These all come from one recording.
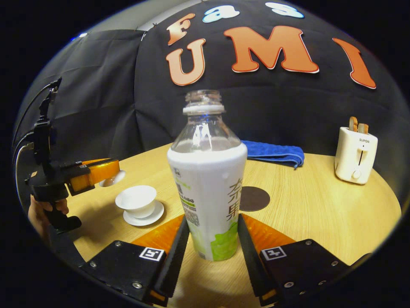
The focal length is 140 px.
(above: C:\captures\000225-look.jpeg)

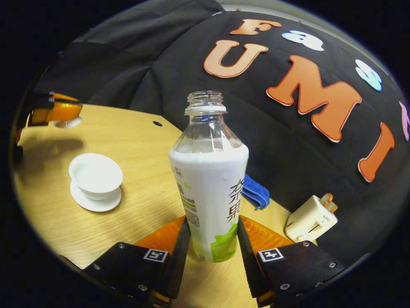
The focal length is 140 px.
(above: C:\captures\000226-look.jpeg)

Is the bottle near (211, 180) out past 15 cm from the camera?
no
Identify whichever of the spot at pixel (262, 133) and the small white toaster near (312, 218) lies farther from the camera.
The spot at pixel (262, 133) is more distant.
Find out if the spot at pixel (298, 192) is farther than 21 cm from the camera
yes
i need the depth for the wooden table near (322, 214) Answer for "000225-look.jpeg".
The depth is 16.4 cm.
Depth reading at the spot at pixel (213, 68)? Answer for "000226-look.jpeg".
It's about 55.1 cm away.
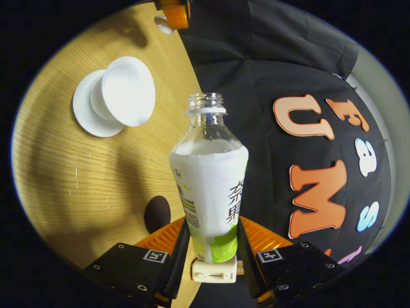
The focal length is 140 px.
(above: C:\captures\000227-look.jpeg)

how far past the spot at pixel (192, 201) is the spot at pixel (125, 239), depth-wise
About 3.1 cm further away.
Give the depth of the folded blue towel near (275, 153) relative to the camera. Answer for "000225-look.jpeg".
43.2 cm from the camera.
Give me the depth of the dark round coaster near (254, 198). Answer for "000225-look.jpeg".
Estimated at 26.2 cm.
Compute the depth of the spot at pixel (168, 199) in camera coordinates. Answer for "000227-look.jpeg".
26.8 cm from the camera.
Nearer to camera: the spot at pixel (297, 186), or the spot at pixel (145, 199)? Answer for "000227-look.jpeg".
That's the spot at pixel (145, 199).
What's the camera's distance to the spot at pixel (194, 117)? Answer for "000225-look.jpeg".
It's roughly 9.6 cm from the lens.
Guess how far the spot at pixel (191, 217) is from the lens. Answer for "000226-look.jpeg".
Its depth is about 10.2 cm.
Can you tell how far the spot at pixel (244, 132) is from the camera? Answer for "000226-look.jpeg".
Estimated at 55.3 cm.
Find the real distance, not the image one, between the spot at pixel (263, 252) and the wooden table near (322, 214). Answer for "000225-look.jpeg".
It comes to 21.5 cm.
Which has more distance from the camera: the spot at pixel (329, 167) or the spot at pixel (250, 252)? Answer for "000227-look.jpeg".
The spot at pixel (329, 167), it's more distant.
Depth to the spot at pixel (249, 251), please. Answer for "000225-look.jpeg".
Close to 7.7 cm.
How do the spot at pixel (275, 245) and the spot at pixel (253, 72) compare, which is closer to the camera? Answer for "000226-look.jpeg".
I'd say the spot at pixel (275, 245).
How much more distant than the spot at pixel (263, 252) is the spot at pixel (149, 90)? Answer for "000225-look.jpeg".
Approximately 69.8 cm.
